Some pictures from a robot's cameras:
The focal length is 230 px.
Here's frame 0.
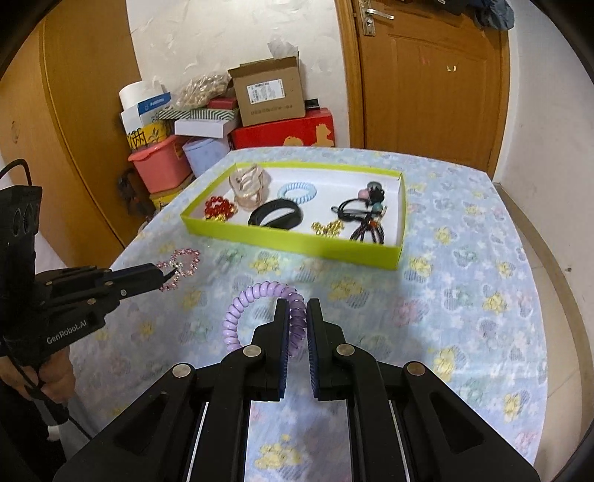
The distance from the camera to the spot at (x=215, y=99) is 0.671m.
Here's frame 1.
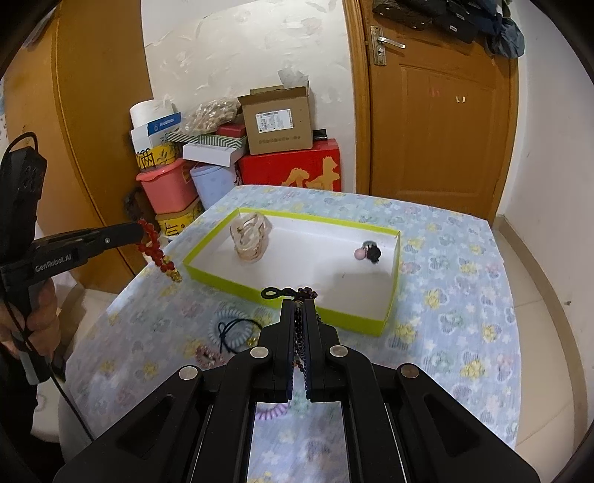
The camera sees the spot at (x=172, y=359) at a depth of 0.219m.
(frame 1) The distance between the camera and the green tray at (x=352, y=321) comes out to 0.218m.
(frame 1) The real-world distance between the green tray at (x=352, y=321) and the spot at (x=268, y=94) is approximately 0.770m.
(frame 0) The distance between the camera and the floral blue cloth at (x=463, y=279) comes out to 0.189m.
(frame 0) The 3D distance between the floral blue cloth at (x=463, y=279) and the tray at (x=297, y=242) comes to 0.183m.
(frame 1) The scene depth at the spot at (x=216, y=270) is 0.328m.
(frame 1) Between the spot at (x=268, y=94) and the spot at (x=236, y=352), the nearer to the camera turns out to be the spot at (x=236, y=352).
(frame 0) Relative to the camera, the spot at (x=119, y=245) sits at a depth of 0.731m.
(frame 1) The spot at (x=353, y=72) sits 0.697m from the camera.
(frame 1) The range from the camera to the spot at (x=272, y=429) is 0.159m.
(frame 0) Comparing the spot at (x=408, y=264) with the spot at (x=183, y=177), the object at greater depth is the spot at (x=183, y=177).
